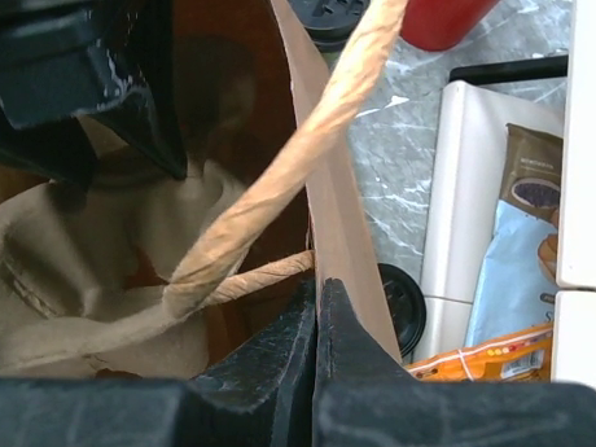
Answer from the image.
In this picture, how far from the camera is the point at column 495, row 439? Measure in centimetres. That's 3.1 centimetres.
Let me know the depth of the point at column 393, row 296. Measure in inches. Roughly 19.0 inches.
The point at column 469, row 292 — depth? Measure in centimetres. 48.8 centimetres.
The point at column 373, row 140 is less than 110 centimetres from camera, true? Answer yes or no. yes
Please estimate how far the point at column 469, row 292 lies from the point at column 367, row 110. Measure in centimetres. Best guess: 21.2 centimetres.
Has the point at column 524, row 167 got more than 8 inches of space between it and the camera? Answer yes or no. yes
